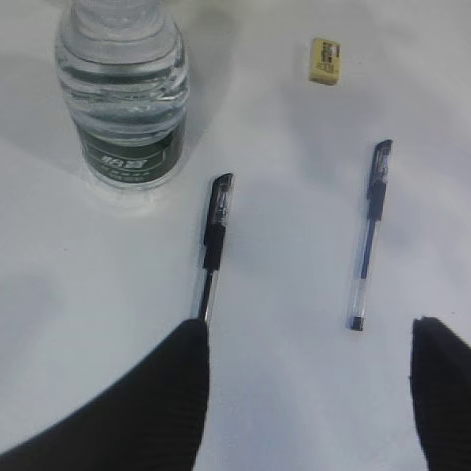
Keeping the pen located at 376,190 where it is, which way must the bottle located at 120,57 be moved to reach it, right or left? right
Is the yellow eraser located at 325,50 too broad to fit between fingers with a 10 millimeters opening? yes
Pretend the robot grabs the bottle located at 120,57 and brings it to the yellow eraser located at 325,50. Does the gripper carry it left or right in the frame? right
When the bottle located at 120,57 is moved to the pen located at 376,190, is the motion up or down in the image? down
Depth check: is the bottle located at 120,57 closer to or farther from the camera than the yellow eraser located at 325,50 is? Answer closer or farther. closer
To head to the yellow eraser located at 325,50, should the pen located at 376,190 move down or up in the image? up
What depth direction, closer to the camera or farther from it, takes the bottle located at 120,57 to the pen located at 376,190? farther
